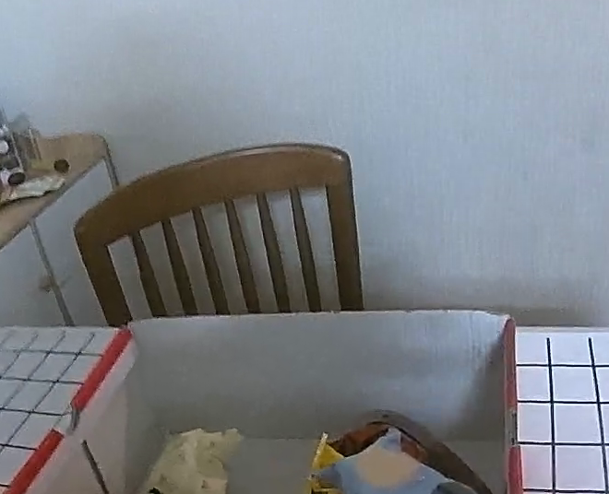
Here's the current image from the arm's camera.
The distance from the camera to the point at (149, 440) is 51.0 centimetres.
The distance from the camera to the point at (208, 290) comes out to 116.9 centimetres.
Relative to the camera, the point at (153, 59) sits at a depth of 122.6 centimetres.
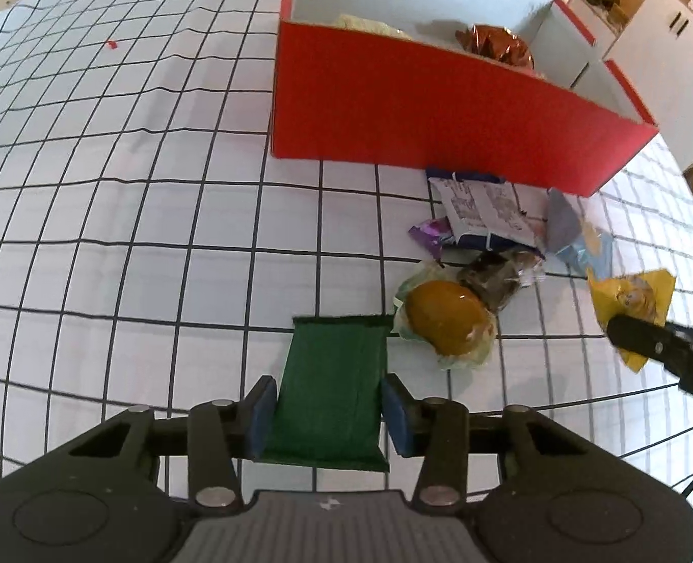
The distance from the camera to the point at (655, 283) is 16.5 centimetres.
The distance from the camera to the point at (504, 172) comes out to 26.7 centimetres.
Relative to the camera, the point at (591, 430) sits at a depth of 21.3 centimetres.
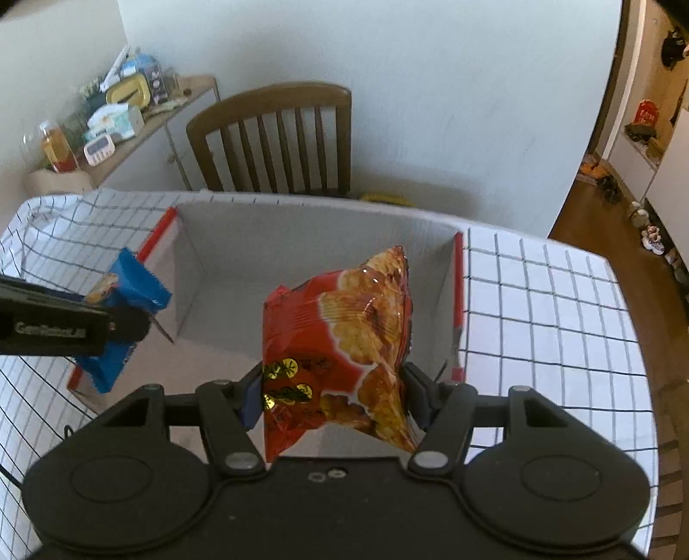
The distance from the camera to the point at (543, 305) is 32.1 centimetres.
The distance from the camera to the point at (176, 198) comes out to 48.0 centimetres.
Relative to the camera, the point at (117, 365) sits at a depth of 15.5 centimetres.
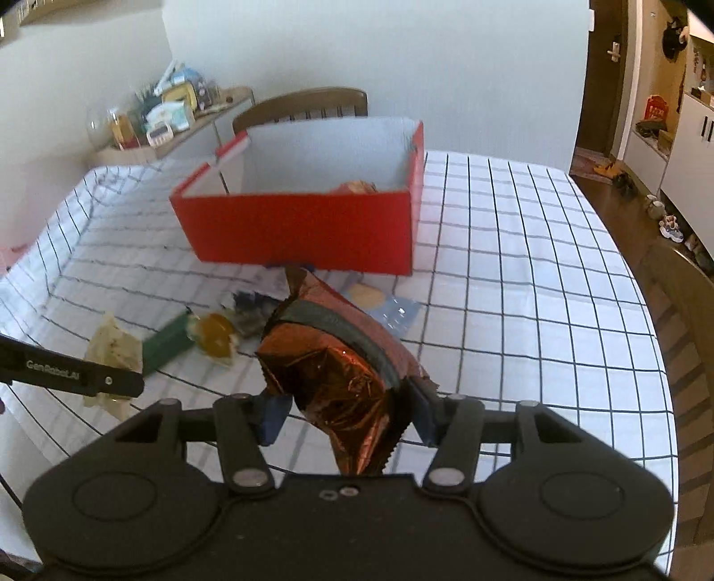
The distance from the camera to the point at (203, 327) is 30.4 centimetres.
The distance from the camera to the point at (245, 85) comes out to 109.3 centimetres.
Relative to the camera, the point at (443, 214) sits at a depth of 43.0 centimetres.
